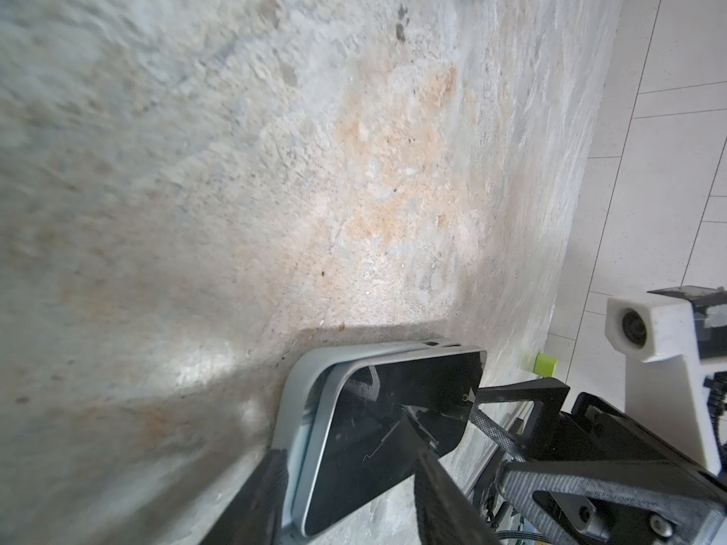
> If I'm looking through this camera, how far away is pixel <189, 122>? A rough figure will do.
3 inches
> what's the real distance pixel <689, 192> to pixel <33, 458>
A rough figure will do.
31 inches
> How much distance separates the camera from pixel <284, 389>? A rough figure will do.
4 inches
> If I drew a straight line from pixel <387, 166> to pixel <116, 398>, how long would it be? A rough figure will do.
4 inches
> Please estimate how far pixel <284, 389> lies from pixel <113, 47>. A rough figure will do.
4 inches
